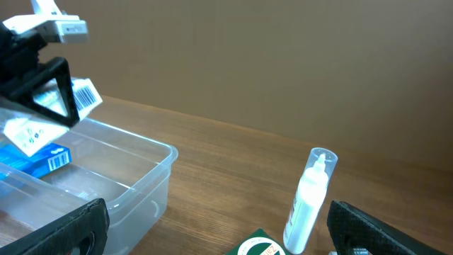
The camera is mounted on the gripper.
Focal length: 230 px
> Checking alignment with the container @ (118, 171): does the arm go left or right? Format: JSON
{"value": "left"}
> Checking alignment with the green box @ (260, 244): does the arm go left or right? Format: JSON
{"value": "right"}
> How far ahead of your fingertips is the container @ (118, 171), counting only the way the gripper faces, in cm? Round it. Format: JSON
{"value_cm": 24}
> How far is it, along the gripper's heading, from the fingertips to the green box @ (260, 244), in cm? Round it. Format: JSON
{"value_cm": 12}
